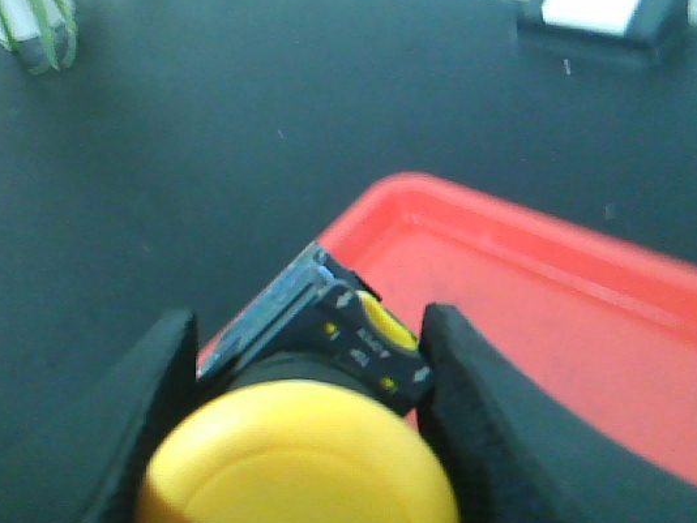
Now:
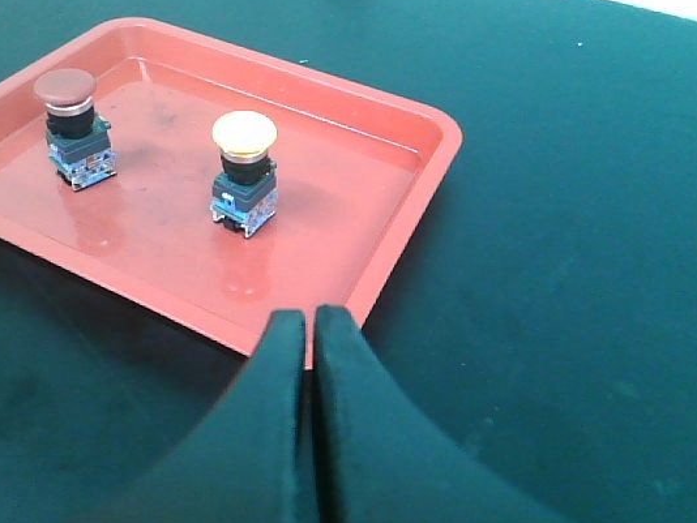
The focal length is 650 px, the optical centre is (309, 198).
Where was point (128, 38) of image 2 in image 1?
[403, 201]
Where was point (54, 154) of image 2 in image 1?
hidden
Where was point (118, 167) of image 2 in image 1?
hidden
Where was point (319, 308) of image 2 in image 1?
out of view
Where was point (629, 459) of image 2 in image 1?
out of view
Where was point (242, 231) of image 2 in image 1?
hidden
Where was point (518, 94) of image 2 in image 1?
out of view
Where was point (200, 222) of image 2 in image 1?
hidden
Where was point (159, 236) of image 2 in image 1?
hidden
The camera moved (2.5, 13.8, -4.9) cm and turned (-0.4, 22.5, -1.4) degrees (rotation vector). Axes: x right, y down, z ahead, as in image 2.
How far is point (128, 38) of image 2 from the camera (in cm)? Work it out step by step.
Match in image 1: (403, 201)
Lens distortion: small
With the camera's turn undone = (403, 201) rotated by (0.4, -22.5, 1.4) degrees = (144, 196)
Disparity in y = 196 - 38 = 158 px
Pixels from centre = 196 - 198 = -2 px
Depth = (focal length * move down - pixels from centre * move ahead) / disparity = (650 * 13.8 - (-2) * (-4.9)) / 158 = (8970 - 9.8) / 158 = 8960.2 / 158 = 56.7 cm
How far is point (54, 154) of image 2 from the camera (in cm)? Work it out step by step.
Match in image 1: hidden, so can't triangulate
Depth: about 44.2 cm
